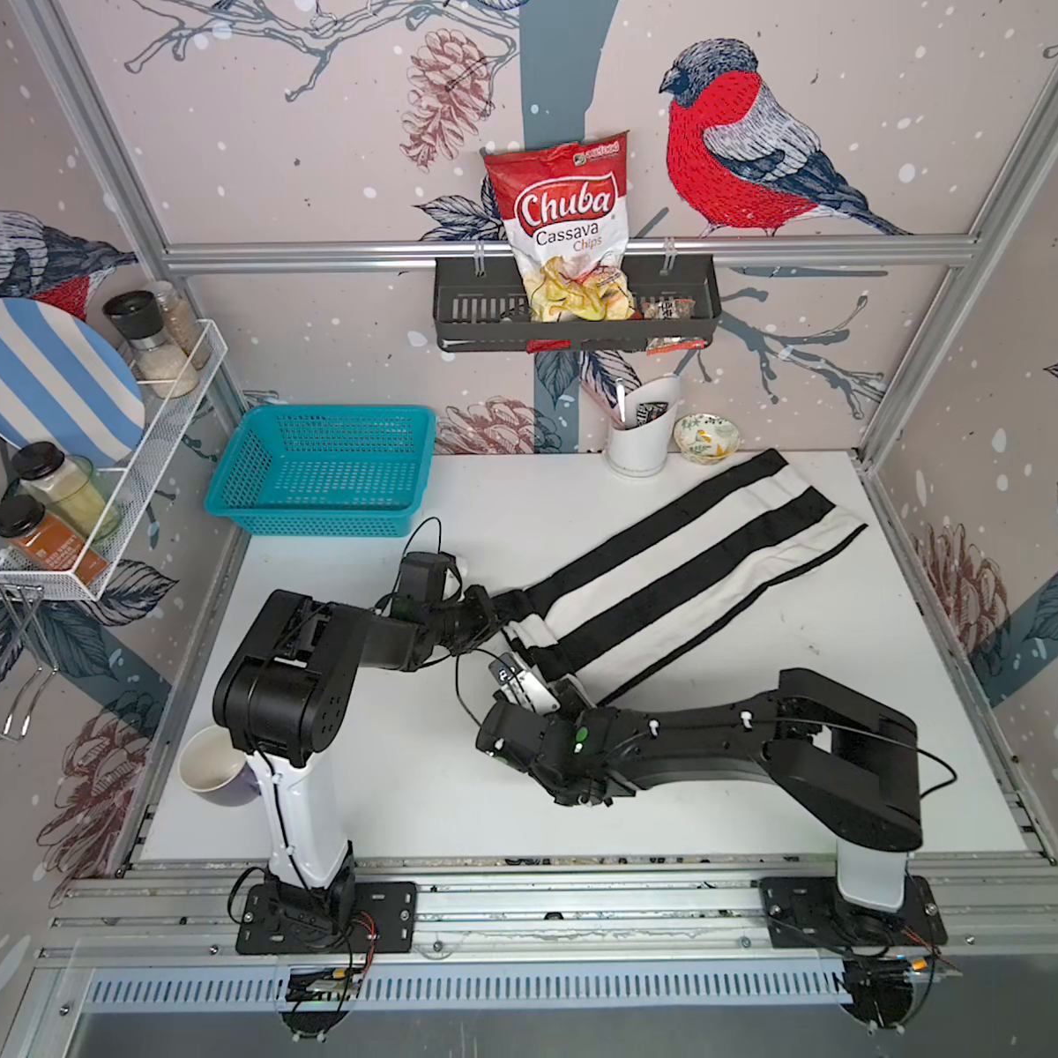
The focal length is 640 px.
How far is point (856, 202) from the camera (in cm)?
92.9
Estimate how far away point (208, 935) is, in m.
0.745
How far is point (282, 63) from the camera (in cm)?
79.2
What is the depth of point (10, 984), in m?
0.696
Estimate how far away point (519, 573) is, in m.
1.067
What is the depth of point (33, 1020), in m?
0.704
